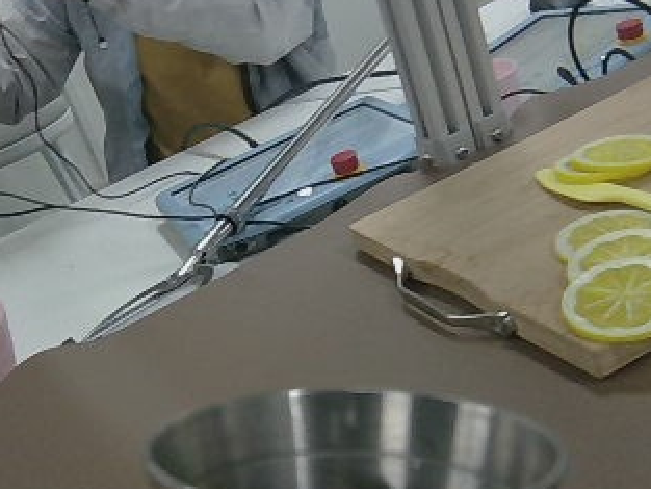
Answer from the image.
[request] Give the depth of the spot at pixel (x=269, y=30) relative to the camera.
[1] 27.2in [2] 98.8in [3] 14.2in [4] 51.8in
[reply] [4]
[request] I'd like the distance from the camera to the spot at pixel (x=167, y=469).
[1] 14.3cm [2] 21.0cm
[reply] [1]
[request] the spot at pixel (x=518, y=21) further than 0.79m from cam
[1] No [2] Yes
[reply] [2]
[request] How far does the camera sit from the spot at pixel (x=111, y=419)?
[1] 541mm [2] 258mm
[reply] [1]
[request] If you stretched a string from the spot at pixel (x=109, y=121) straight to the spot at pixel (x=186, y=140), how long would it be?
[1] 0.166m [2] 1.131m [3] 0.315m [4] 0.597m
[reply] [1]
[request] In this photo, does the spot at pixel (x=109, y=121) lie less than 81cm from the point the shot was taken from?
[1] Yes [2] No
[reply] [2]
